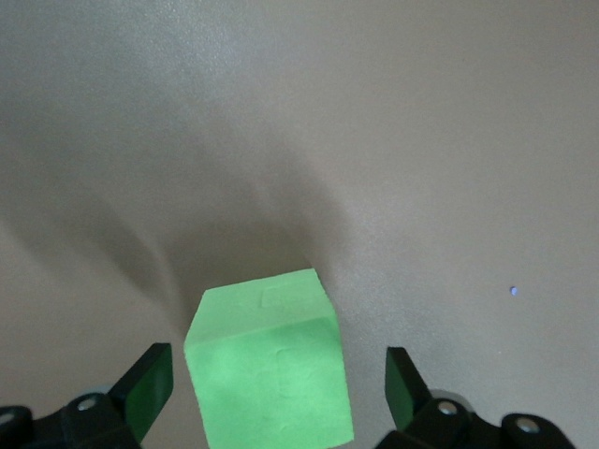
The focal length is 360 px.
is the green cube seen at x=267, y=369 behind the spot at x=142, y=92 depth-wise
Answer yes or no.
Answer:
no
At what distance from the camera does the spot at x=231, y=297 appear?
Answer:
17.7cm
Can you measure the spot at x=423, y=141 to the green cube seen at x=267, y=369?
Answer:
13.7cm
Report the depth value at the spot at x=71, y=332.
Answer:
19.2cm
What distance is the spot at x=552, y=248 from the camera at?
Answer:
21.0cm
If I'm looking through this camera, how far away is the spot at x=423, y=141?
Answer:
19.1cm
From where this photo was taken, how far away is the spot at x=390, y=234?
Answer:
19.9cm
